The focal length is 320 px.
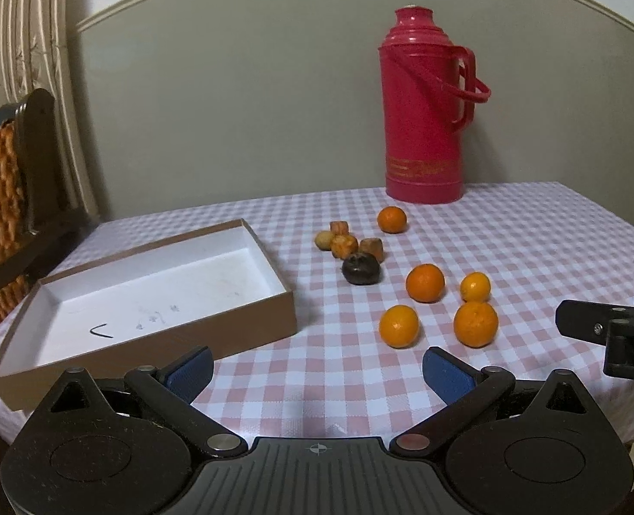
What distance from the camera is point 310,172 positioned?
2.230ft

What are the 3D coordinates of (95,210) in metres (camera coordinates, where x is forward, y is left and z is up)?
(0.687, 0.576, 0.127)

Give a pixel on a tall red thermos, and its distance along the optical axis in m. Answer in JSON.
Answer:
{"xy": [425, 107], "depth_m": 0.475}

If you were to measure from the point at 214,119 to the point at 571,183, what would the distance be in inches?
35.93

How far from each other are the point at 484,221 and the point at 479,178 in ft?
0.844

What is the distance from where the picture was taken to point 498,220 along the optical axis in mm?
466

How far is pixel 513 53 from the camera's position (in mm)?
523

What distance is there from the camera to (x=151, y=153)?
660 mm

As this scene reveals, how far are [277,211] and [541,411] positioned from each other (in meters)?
0.551

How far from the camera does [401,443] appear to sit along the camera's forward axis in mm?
59

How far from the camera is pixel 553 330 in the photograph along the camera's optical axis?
238mm

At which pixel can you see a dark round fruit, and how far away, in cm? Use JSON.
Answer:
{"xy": [361, 269], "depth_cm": 33.8}

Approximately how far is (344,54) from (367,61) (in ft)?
0.161

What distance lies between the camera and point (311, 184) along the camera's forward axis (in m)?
0.692

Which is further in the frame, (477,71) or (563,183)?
(563,183)

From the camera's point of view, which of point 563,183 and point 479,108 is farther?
point 563,183

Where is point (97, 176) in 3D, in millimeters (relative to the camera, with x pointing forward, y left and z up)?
(679, 571, 217)

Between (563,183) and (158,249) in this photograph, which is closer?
(158,249)

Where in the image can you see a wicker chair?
(0, 198)

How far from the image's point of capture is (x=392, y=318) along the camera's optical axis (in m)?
0.252
